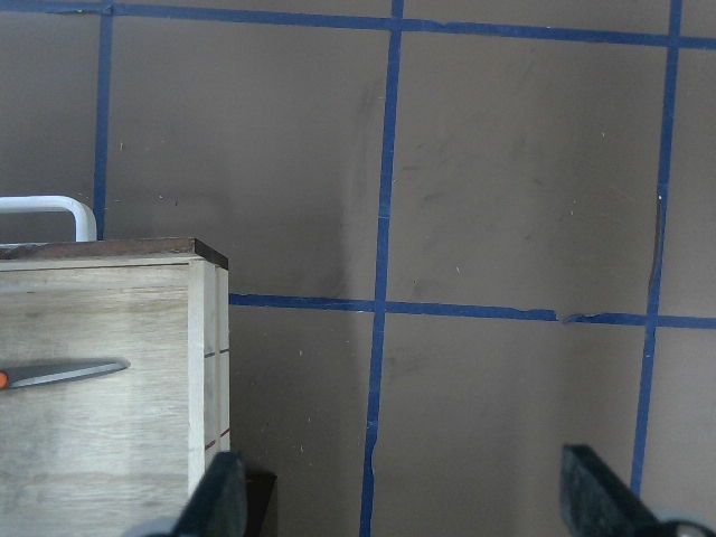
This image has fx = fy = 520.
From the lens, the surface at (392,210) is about 44.4cm away.
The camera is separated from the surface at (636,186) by 44.5cm.
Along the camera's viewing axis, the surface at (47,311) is 34.6cm out.
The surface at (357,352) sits 45.1cm from the camera.
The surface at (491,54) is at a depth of 43.6cm.
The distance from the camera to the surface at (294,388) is 45.3cm.
